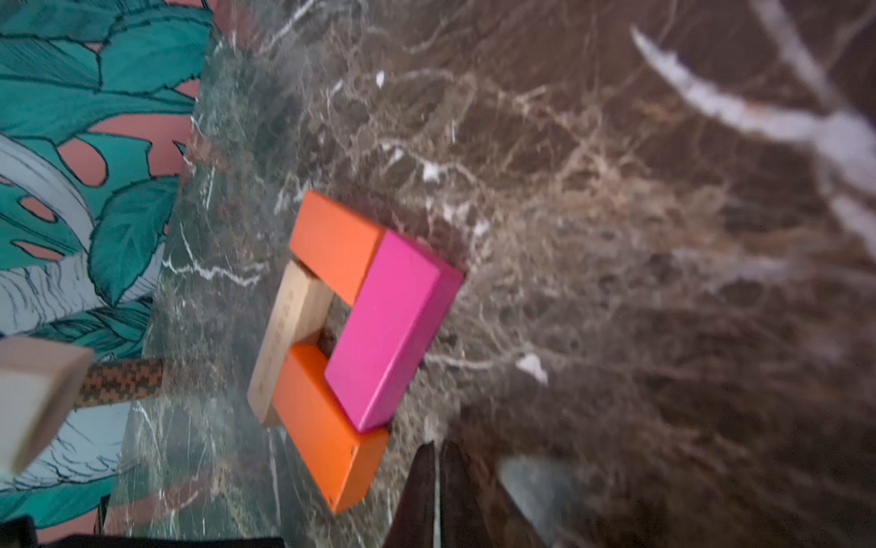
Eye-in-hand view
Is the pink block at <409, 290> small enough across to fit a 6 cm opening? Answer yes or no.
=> yes
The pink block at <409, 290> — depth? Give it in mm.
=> 98 mm
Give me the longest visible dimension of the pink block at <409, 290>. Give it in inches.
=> 2.5 in
